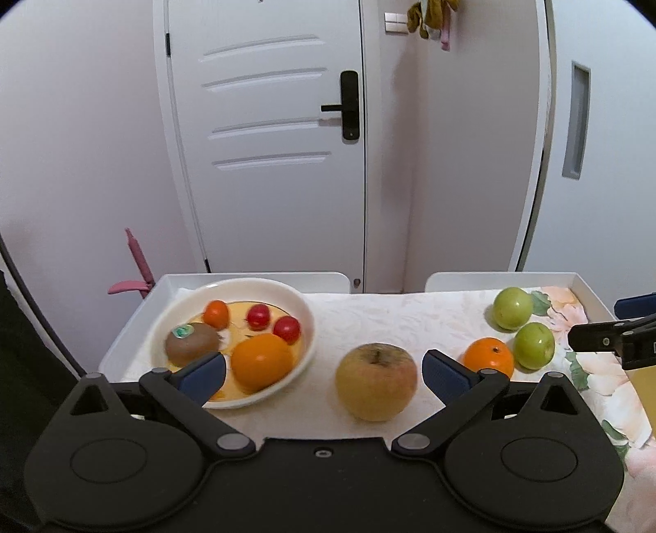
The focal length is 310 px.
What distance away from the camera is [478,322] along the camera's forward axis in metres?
0.361

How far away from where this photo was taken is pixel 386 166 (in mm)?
1138

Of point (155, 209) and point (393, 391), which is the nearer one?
point (393, 391)

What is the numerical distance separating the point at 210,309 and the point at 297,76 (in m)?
1.002

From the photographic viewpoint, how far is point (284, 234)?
4.400 feet

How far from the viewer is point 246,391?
287 millimetres

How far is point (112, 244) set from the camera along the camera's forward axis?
818 millimetres

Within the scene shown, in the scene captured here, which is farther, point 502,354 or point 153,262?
point 153,262

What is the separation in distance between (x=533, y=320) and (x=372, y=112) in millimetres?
960

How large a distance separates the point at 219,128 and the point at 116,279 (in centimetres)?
70.1

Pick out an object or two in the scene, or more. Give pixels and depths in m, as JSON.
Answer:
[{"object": "white bowl", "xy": [305, 324], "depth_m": 0.350}, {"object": "yellowish apple", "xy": [376, 380], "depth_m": 0.232}, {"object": "kiwi", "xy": [191, 342], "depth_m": 0.299}, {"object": "white door", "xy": [278, 144], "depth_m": 1.107}]

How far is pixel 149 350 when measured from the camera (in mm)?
294

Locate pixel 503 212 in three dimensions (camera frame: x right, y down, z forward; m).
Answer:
(0.322, -0.127, 0.471)

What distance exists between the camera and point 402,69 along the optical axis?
0.903 m

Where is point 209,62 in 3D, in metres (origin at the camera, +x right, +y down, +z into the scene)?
(-0.448, -0.867, 0.903)

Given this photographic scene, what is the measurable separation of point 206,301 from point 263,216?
0.961 metres

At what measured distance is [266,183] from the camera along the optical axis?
1.202 m

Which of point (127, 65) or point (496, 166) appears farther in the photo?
point (127, 65)
